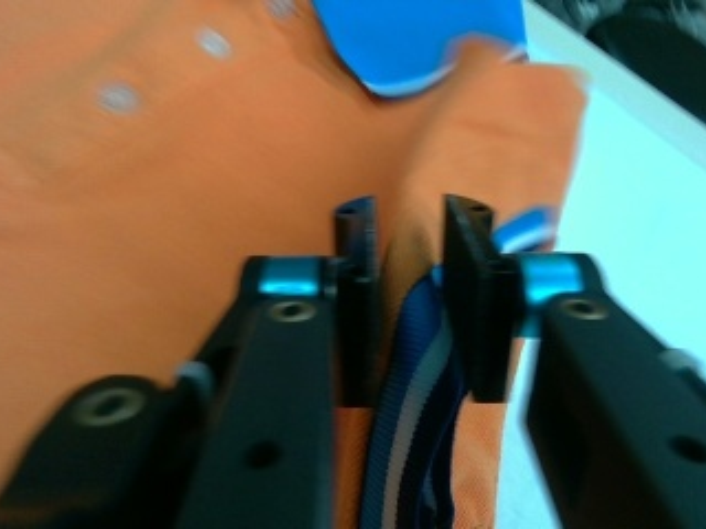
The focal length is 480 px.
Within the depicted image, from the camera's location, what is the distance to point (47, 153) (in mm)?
166

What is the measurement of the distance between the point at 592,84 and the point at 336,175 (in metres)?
0.190

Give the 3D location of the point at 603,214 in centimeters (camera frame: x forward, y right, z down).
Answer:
(22.9, 12.2, -2.4)

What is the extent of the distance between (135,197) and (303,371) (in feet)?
0.437

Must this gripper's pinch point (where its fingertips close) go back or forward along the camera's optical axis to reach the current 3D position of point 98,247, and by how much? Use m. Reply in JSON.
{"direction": "forward", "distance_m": 0.047}

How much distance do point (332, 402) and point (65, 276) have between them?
0.130 metres

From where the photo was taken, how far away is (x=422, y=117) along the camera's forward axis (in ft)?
0.719

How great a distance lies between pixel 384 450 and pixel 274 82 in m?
0.166

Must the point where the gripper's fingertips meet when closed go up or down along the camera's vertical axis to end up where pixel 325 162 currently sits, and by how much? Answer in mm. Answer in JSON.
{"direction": "up", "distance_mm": 48}

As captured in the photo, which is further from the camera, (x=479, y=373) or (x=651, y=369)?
(x=479, y=373)

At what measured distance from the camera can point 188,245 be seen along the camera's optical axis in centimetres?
16.6

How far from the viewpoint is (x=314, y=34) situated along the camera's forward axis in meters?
0.223

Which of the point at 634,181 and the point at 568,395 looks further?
the point at 634,181

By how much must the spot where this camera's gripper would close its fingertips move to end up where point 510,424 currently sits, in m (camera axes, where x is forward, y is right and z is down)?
(0.056, 0.043, 0.051)

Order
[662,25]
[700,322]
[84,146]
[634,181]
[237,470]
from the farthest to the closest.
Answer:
[662,25]
[634,181]
[700,322]
[84,146]
[237,470]

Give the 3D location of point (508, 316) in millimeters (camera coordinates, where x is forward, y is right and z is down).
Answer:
(87, 29, 9)

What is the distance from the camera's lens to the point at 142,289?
0.512 ft

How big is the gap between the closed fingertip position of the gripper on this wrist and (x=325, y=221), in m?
0.077

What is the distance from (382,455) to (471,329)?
0.033m

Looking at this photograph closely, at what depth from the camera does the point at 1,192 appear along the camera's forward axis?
0.518 feet

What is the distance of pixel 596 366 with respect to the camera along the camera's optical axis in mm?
61

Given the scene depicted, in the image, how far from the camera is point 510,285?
0.085 meters

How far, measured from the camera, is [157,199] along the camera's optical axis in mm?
171

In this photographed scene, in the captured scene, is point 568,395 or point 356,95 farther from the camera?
point 356,95

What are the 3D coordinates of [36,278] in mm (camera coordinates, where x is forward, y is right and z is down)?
(150, -97, 4)

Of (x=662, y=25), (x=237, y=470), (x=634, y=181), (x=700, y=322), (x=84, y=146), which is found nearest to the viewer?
(x=237, y=470)

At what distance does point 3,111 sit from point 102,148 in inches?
1.44
